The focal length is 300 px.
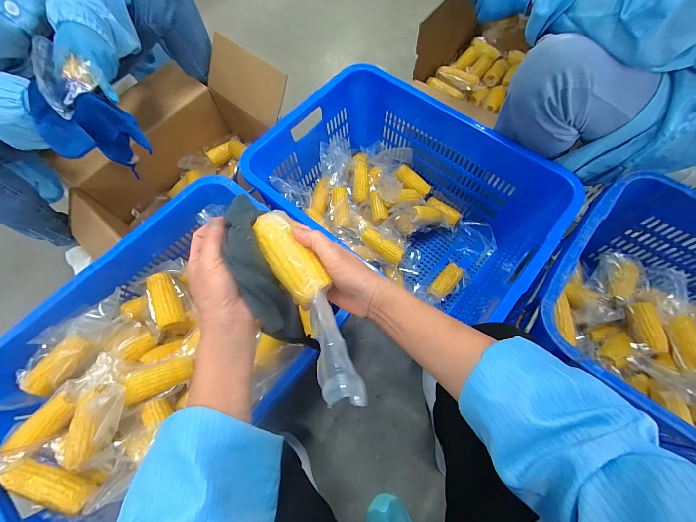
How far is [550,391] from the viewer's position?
26.1cm

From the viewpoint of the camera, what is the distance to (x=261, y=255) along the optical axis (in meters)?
0.32

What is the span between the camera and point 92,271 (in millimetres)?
567

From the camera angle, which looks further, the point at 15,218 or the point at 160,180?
the point at 160,180

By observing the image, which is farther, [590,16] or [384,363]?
[384,363]

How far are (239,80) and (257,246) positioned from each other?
63.2 centimetres

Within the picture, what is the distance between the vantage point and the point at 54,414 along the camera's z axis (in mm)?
498

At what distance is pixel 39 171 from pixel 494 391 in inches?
46.77

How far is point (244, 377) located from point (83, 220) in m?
0.78

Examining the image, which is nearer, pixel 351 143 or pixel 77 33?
pixel 77 33

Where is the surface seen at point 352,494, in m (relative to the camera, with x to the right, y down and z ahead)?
(0.009, 0.520, 0.664)

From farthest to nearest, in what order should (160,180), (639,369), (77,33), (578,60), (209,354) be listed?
(160,180) > (639,369) > (77,33) > (578,60) > (209,354)

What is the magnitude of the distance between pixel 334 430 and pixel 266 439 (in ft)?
1.53

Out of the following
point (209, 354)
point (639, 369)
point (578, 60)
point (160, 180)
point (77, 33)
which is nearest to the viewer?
point (209, 354)

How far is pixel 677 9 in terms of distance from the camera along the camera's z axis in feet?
1.30

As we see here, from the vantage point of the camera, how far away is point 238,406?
0.30 m

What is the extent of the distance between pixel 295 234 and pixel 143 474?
26.3 cm

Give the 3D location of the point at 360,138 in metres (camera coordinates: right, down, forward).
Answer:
(0.037, -0.369, 0.903)

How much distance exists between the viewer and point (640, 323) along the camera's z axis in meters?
0.65

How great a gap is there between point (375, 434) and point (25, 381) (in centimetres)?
67.9

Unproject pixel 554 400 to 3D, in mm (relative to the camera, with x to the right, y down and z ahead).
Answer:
(178, 120, 257)

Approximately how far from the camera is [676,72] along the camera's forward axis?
19.51 inches

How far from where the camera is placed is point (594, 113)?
51.0 centimetres
